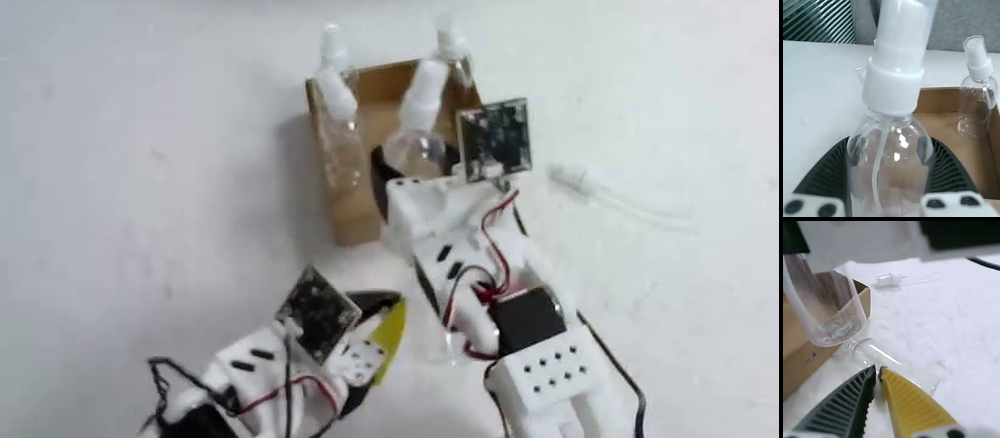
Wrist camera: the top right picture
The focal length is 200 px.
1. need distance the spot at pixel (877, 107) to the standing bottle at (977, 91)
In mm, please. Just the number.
171
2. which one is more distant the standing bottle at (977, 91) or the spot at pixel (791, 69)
spot at pixel (791, 69)
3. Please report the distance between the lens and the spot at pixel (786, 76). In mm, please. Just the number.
480
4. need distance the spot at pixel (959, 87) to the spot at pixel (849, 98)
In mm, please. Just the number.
209
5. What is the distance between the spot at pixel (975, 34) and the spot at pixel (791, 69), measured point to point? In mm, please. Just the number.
415
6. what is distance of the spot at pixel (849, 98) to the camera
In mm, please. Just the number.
395
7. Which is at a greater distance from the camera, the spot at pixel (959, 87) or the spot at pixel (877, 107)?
spot at pixel (959, 87)
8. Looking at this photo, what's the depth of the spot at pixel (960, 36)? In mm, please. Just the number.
400
